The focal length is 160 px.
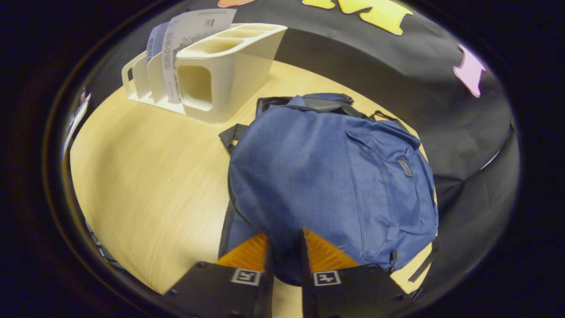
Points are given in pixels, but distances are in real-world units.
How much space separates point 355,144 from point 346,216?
13.1 cm

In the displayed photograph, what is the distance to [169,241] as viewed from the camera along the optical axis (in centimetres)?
11.9

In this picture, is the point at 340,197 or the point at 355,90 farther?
the point at 355,90

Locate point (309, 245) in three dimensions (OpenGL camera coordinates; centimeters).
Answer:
(2.1, -7.5, -10.3)

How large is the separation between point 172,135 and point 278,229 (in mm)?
219

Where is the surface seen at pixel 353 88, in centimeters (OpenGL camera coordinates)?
(27.2, 32.4, -52.6)

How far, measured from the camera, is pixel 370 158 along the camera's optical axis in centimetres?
21.5

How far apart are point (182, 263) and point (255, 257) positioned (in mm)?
106

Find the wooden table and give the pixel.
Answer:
[146,182]

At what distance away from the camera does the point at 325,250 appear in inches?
3.72

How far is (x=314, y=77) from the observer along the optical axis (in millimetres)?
514

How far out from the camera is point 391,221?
159 mm

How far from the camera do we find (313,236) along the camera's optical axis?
120 millimetres

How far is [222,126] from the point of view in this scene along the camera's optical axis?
237mm

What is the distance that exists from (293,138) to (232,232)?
145 mm

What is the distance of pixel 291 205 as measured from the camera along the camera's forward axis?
5.94 inches

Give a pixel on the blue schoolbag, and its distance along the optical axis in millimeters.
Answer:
(328, 177), 181 millimeters

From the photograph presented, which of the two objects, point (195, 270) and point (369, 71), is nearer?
point (195, 270)

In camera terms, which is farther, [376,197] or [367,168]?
[367,168]
